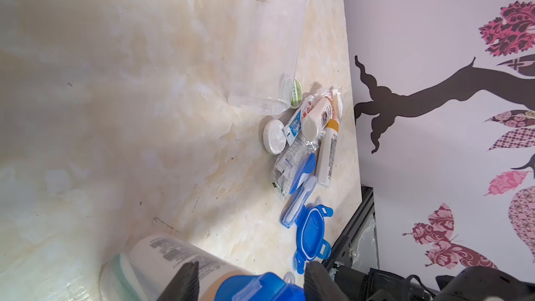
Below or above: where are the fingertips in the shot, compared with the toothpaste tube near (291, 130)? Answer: Below.
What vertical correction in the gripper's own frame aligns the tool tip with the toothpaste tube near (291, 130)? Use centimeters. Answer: Down: 5.0 centimeters.
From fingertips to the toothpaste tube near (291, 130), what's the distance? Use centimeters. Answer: Roughly 27.2 centimeters.
